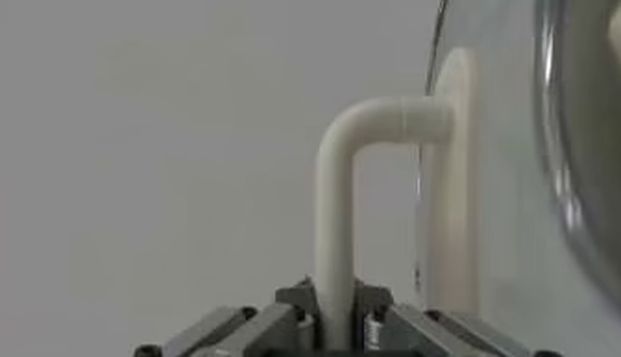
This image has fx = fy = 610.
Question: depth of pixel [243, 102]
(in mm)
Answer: Roughly 560 millimetres.

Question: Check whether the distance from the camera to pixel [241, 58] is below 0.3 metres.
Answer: no

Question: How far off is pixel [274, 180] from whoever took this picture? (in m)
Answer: Roughly 0.560 metres from the viewpoint.

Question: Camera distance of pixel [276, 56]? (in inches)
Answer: It's roughly 22.1 inches from the lens.

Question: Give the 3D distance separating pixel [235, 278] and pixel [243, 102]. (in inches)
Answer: Just about 6.3 inches.

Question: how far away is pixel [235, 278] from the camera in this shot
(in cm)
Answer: 55.7 centimetres from the camera.

